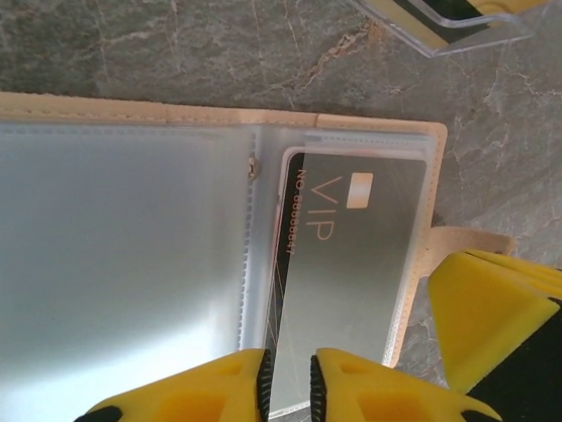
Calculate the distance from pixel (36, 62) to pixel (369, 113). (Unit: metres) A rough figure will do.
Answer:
0.09 m
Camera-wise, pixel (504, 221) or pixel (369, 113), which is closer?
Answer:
That would be pixel (369, 113).
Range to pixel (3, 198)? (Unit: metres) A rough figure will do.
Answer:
Around 0.08 m.
